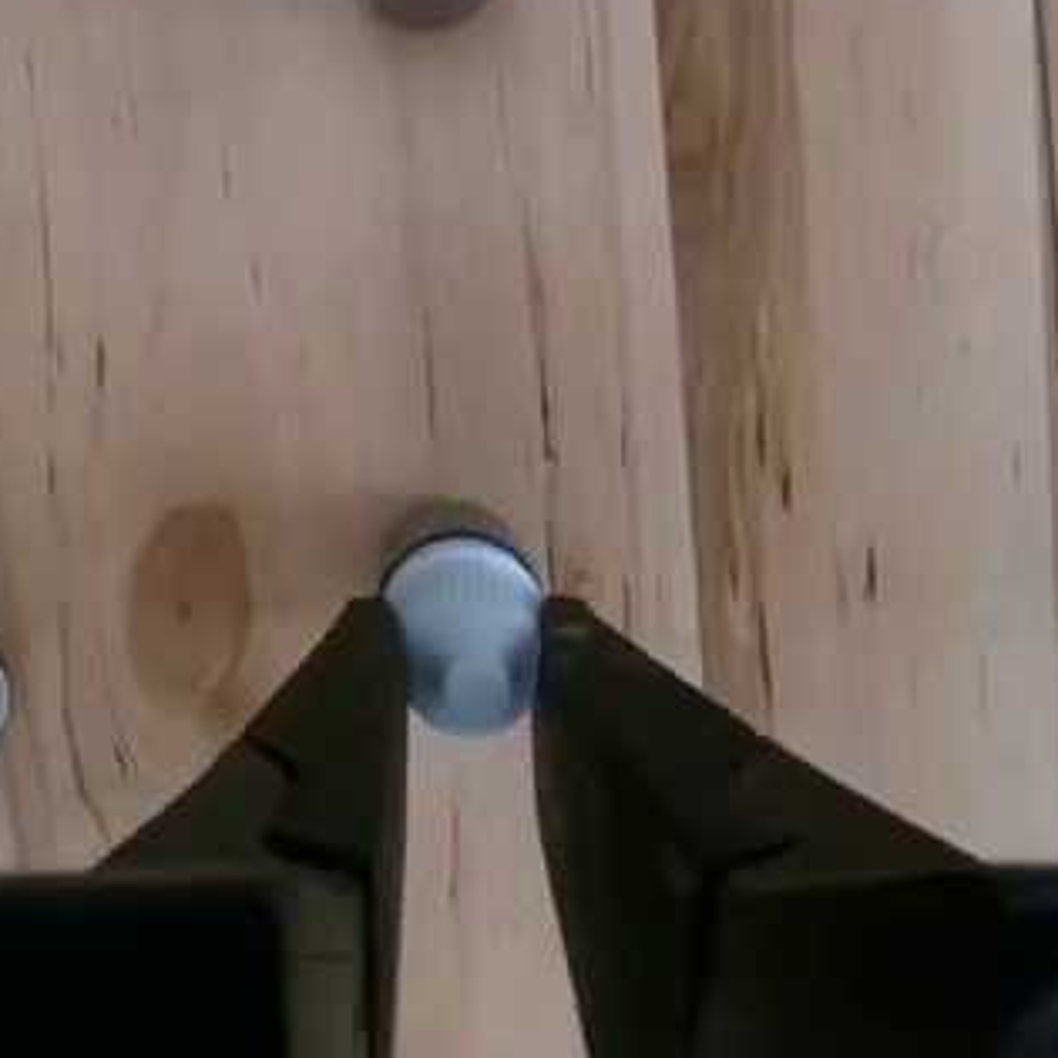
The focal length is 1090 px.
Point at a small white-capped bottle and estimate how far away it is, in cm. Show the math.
Location: (461, 582)
Endpoints: (398, 618), (539, 618)
Span in the image = 539 - 398 = 141 px
Actual span ≈ 1.3 cm
Depth = focal length · actual span / span in the image = 1090 · 1.3 / 141 = 10.0 cm
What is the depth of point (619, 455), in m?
0.137
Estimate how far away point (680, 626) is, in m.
0.139
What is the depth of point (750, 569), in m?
0.138
